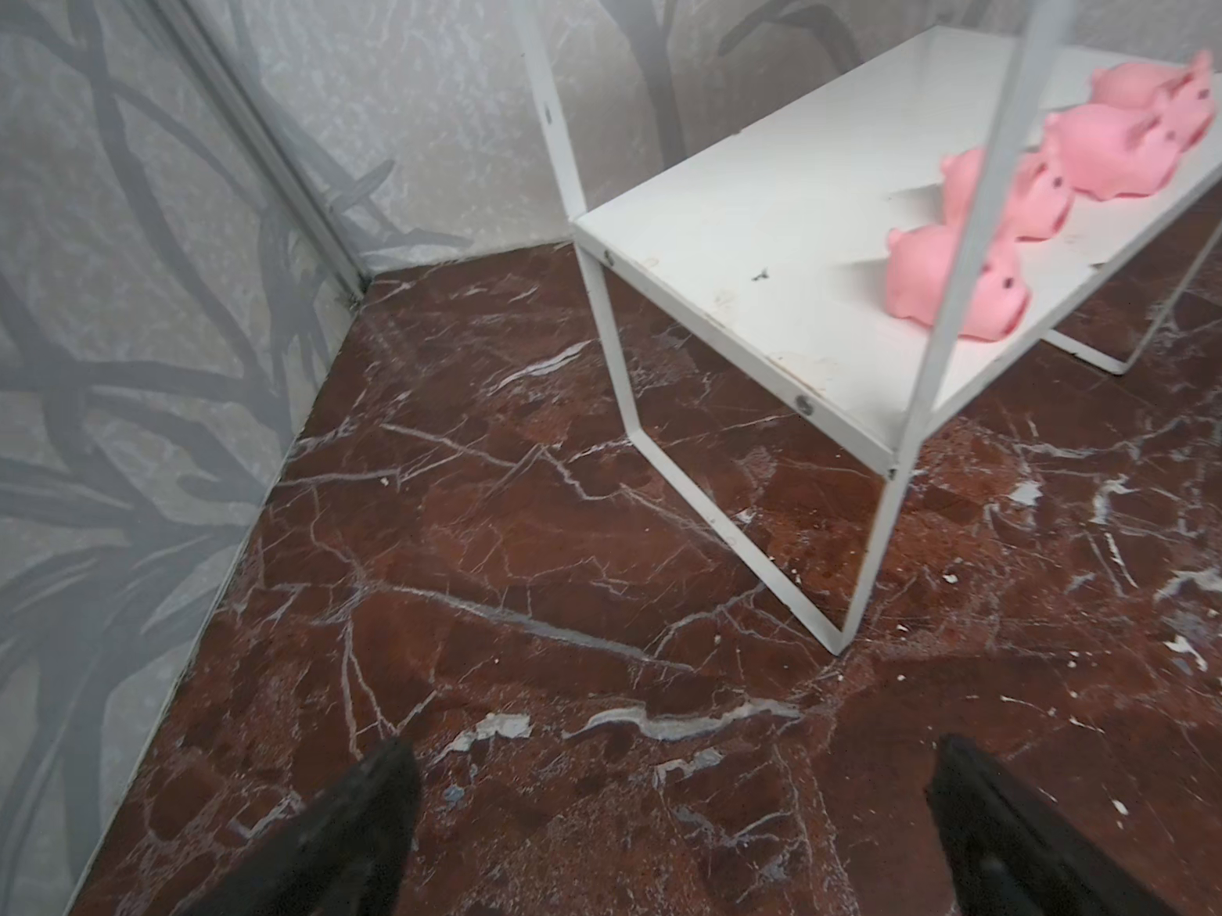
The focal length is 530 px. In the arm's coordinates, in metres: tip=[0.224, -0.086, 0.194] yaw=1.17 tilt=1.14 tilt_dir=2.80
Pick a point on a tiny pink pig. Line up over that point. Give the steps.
Tiny pink pig: at (923, 249)
Spot straight below the gripper: (720, 859)
Gap right in the picture ≈ 0.086 m
Gap up in the picture ≈ 0.143 m
Picture right, in the arm's axes = (cos(yaw), sin(yaw)) = (cos(1.17), sin(1.17)) = (0.390, 0.921)
Picture up, in the arm's axes = (-sin(yaw), cos(yaw)) = (-0.921, 0.390)
Move = gap right × picture right + gap up × picture up = 0.086 × (0.390, 0.921) + 0.143 × (-0.921, 0.390) = (-0.098, 0.135) m
Target = tip + move = (0.224, -0.086) + (-0.098, 0.135) = (0.126, 0.049) m
Length of the move = √((-0.098)² + 0.135²) = 0.167 m
Lined up to begin with (within 0.02 m)? 0.167 ≥ 0.02, so no
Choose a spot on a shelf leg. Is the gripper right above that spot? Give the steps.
Shelf leg: at (1101, 360)
Spot straight below the gripper: (720, 859)
Gap right in the picture ≈ 0.290 m
Gap up in the picture ≈ 0.269 m
Picture right, in the arm's axes = (cos(yaw), sin(yaw)) = (cos(1.17), sin(1.17)) = (0.390, 0.921)
Picture up, in the arm's axes = (-sin(yaw), cos(yaw)) = (-0.921, 0.390)
Move = gap right × picture right + gap up × picture up = 0.290 × (0.390, 0.921) + 0.269 × (-0.921, 0.390) = (-0.135, 0.372) m
Target = tip + move = (0.224, -0.086) + (-0.135, 0.372) = (0.089, 0.286) m
Length of the move = √((-0.135)² + 0.372²) = 0.396 m
Lined up (within 0.02 m)? 0.396 ≥ 0.02, so no
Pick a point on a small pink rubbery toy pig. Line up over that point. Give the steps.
Small pink rubbery toy pig: at (1126, 86)
Spot straight below the gripper: (720, 859)
Gap right in the picture ≈ 0.199 m
Gap up in the picture ≈ 0.240 m
Picture right, in the arm's axes = (cos(yaw), sin(yaw)) = (cos(1.17), sin(1.17)) = (0.390, 0.921)
Picture up, in the arm's axes = (-sin(yaw), cos(yaw)) = (-0.921, 0.390)
Move = gap right × picture right + gap up × picture up = 0.199 × (0.390, 0.921) + 0.240 × (-0.921, 0.390) = (-0.143, 0.277) m
Target = tip + move = (0.224, -0.086) + (-0.143, 0.277) = (0.081, 0.191) m
Length of the move = √((-0.143)² + 0.277²) = 0.312 m
Lined up to begin with (within 0.02 m)? 0.312 ≥ 0.02, so no
